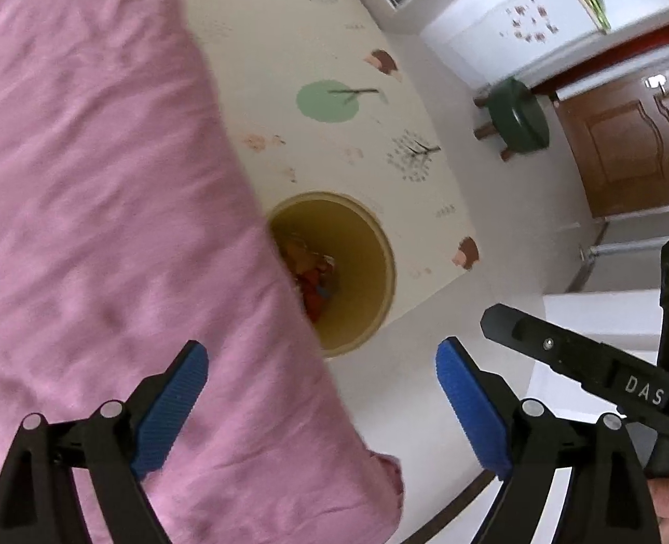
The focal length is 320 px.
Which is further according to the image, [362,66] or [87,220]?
[362,66]

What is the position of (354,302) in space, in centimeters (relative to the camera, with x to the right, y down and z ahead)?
(4.3, 6.6, 68.6)

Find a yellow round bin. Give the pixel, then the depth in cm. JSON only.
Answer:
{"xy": [363, 253], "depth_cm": 65.4}

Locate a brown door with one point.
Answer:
[647, 130]

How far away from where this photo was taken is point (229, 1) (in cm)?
72.8

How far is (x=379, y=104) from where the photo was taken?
95.2 cm

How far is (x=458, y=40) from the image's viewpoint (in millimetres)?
998

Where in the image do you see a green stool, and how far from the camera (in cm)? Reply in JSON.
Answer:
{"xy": [518, 114], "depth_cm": 98.6}

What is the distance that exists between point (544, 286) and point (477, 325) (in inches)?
23.56

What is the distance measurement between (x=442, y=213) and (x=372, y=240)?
543 millimetres

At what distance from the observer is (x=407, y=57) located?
1.052 metres

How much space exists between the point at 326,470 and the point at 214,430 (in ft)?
0.343

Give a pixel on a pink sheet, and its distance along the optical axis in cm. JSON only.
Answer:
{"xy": [60, 222], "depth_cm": 16.9}

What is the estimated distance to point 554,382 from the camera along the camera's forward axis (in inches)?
46.92

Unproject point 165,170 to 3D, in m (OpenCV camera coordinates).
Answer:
(-0.129, -0.077, 0.212)

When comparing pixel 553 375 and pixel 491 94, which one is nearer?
pixel 491 94

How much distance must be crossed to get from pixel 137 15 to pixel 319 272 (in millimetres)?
654

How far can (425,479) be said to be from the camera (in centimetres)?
100.0

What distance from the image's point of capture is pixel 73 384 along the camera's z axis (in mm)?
164

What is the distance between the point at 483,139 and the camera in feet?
3.983

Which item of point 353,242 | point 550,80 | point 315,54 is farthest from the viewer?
point 550,80
